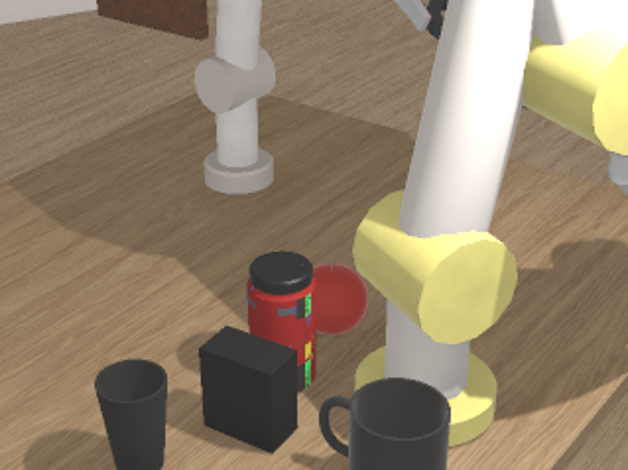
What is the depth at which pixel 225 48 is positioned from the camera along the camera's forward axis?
4.578ft

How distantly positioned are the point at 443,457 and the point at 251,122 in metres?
0.67

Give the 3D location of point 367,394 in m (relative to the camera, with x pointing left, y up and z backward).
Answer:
(-0.047, -0.143, -0.955)

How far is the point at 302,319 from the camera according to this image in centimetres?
104.5

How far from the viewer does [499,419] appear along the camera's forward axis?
3.469 ft

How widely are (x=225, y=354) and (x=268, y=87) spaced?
0.56 metres

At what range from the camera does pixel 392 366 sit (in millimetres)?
1027

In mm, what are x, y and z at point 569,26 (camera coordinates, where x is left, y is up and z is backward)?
(-199, 163, -850)

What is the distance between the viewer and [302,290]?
1035mm

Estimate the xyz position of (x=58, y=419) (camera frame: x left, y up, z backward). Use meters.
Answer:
(0.257, -0.186, -1.051)

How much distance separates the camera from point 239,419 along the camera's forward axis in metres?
1.01

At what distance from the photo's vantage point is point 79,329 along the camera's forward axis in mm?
1192

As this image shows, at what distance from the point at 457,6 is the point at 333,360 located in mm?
424

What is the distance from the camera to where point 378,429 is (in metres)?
0.98

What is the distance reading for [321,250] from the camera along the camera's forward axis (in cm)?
134.8

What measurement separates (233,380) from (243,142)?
541 mm

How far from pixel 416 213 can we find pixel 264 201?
544mm
